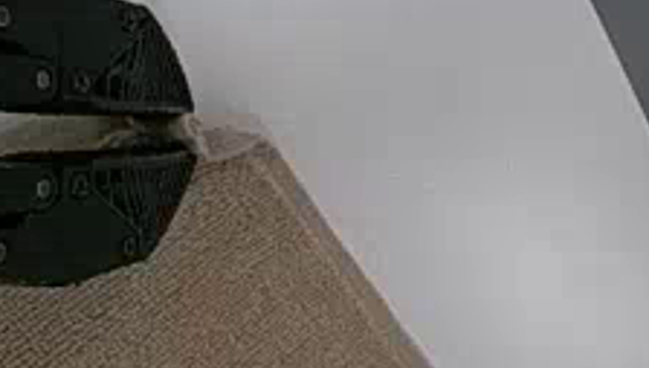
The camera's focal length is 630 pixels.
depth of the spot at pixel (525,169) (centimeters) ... 27.6
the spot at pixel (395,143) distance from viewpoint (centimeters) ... 24.5
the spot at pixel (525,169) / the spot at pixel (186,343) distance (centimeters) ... 15.9
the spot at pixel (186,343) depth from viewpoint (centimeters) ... 21.3
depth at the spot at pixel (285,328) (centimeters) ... 22.5
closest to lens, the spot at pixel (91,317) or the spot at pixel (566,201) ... spot at pixel (91,317)
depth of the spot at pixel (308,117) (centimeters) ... 22.8
